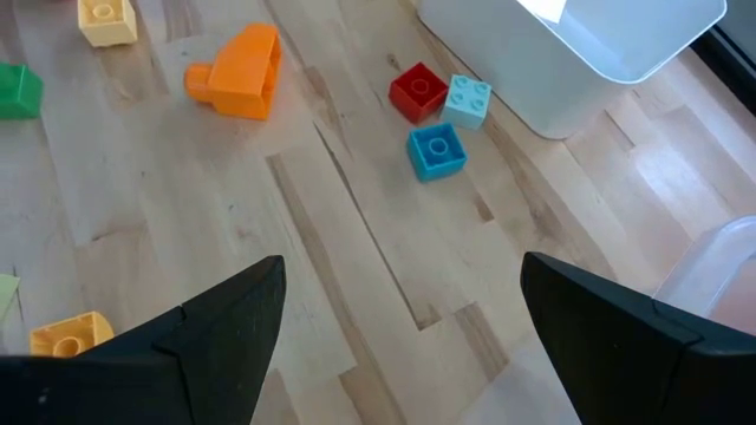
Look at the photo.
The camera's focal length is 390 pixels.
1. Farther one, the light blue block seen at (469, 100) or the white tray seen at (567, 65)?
The light blue block.
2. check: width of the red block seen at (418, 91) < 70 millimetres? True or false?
True.
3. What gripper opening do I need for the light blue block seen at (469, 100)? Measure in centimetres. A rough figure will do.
3 centimetres.
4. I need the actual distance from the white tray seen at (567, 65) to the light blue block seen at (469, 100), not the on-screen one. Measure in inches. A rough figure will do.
3 inches.
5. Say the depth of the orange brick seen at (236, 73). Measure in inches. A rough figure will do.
10 inches.
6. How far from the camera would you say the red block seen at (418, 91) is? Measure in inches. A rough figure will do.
12 inches.
